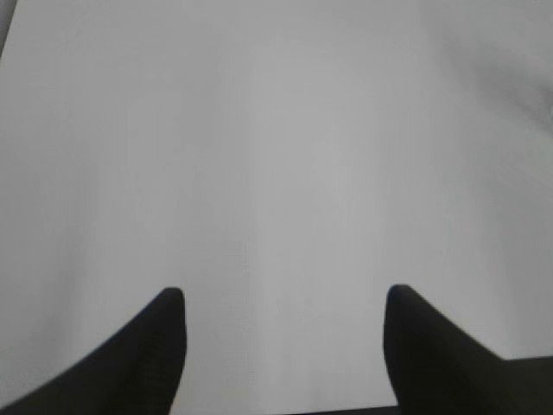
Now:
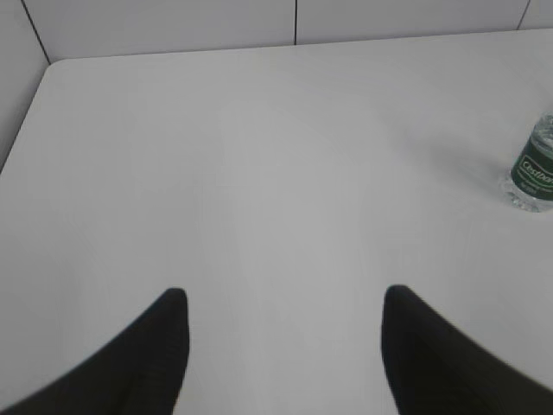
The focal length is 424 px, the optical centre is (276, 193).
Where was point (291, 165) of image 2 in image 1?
[316, 78]
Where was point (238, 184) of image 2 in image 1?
[255, 99]
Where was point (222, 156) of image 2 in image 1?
[238, 63]
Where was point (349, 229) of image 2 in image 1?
[376, 159]
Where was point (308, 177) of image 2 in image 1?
[335, 94]
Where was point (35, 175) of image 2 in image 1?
[31, 77]
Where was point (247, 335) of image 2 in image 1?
[261, 269]
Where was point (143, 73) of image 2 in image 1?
out of view
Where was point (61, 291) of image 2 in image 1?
[68, 212]
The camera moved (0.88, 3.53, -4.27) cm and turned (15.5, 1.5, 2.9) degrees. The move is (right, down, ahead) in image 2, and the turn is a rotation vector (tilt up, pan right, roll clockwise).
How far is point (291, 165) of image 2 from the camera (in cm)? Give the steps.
Match in image 1: (316, 78)
Lens distortion: small
Without the rotation = (316, 78) rotated by (-15.5, -1.5, -2.9) degrees = (301, 194)
Parallax in y = 194 - 165 = 29 px
Pixels from centre = 194 - 193 = 1 px
Depth = (focal length * move down - pixels from centre * move ahead) / parallax = (424 * 3.53 - 1 * (-4.27)) / 29 = (1496.72 - (-4.27)) / 29 = 1500.99 / 29 = 51.8 cm
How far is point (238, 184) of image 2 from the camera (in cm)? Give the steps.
Match in image 1: (255, 99)
Lens distortion: small
Without the rotation = (255, 99) rotated by (-15.5, -1.5, -2.9) degrees = (243, 217)
Parallax in y = 217 - 184 = 33 px
Pixels from centre = 217 - 193 = 24 px
Depth = (focal length * move down - pixels from centre * move ahead) / parallax = (424 * 3.53 - 24 * (-4.27)) / 33 = (1496.72 - (-102.48)) / 33 = 1599.2 / 33 = 48.5 cm
